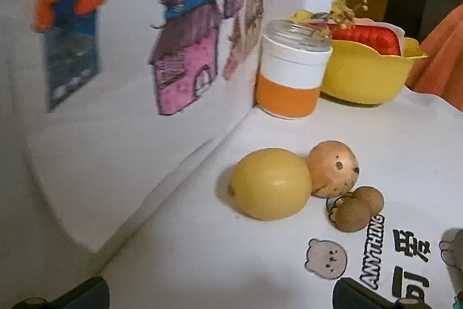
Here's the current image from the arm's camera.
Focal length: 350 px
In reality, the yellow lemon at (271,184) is 63 mm wide.
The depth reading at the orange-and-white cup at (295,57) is 366 mm.
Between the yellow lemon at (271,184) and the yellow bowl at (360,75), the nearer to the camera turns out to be the yellow lemon.
